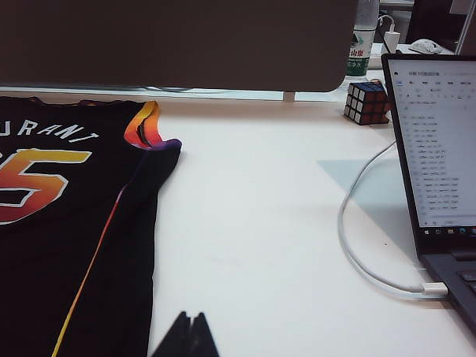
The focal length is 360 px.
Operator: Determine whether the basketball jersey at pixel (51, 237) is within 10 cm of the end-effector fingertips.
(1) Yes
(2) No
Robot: 2
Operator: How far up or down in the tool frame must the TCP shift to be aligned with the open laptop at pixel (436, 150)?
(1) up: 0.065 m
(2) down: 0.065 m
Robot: 2
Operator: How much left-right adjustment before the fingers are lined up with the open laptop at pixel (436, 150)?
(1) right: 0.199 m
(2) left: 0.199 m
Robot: 1
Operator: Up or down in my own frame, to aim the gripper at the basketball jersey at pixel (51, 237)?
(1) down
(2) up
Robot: 1
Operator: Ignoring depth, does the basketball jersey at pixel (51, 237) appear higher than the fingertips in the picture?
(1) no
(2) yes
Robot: 2
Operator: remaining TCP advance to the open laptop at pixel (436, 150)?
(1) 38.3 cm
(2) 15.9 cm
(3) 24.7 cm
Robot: 3
